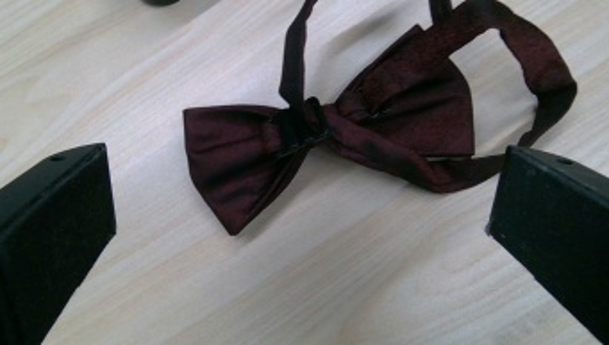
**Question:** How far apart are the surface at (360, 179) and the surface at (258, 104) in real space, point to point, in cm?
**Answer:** About 5.5 centimeters

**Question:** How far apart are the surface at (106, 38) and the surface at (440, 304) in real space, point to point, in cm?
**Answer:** About 20.1 centimeters

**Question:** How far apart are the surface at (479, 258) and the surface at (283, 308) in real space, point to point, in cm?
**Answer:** About 8.2 centimeters

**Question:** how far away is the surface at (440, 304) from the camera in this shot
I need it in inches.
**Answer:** About 6.3 inches

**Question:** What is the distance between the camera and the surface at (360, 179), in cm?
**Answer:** About 17.0 centimeters

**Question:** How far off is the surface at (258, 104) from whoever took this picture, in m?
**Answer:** About 0.168 meters

